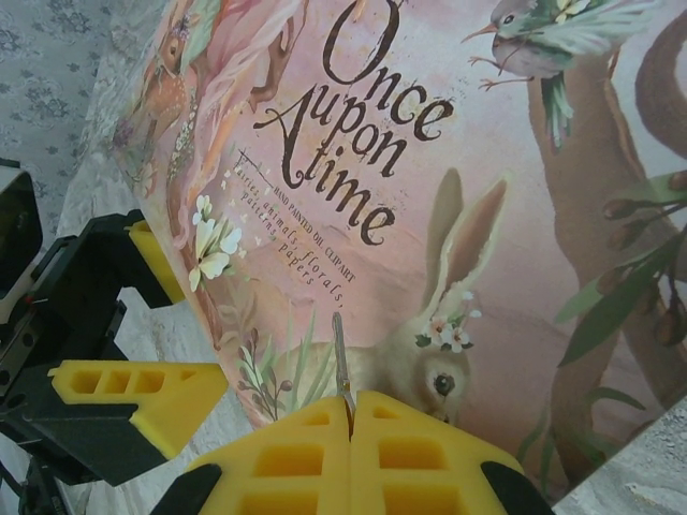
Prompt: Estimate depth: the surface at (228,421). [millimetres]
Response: About 263 mm from the camera.

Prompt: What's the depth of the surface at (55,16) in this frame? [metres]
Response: It's 0.522 m away.

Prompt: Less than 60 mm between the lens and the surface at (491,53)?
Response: No.

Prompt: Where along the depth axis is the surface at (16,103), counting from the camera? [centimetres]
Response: Approximately 52.1 cm.

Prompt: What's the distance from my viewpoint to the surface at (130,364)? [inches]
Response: 5.9 in.

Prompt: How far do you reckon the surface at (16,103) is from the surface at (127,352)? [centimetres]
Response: Best guess: 38.6 cm.

